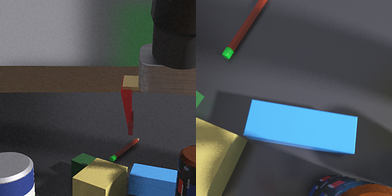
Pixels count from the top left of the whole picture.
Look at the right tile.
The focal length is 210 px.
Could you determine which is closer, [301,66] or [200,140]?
[200,140]

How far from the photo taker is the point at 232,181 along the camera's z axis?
23.5 cm

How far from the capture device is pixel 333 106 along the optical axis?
260 mm

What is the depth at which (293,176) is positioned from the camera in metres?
0.24

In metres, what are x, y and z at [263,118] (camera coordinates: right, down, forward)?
(-0.032, 0.021, 0.215)

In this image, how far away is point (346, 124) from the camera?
213mm

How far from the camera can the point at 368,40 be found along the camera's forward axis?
289mm

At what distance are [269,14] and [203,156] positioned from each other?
0.21m

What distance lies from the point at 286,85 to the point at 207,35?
13.2 cm

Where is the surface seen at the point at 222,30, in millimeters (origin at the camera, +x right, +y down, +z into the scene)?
(-99, -94, 294)

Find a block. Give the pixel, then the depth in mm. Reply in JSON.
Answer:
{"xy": [301, 127], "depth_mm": 212}

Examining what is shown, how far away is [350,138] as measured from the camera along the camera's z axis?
209mm

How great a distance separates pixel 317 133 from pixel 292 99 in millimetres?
68

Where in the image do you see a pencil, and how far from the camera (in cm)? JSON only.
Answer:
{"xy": [243, 29], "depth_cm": 28.3}

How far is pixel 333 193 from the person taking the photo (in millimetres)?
138

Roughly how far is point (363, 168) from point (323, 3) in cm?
23.5

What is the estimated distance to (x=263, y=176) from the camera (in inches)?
9.29
